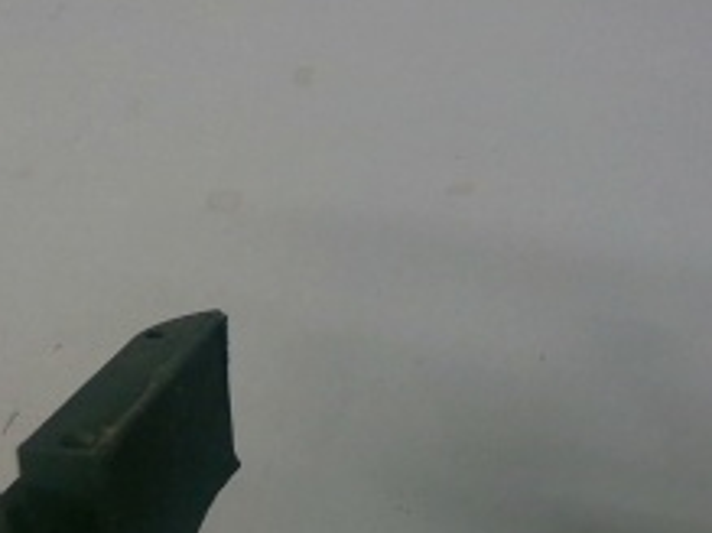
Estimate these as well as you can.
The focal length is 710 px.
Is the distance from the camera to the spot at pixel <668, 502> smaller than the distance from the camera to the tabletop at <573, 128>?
Yes.
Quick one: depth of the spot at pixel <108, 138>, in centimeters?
20.4cm.
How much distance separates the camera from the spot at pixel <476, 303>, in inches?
6.1in.
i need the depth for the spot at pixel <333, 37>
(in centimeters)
20.8cm.
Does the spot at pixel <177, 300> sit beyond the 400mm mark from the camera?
No.
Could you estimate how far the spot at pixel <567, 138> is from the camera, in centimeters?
17.2cm.
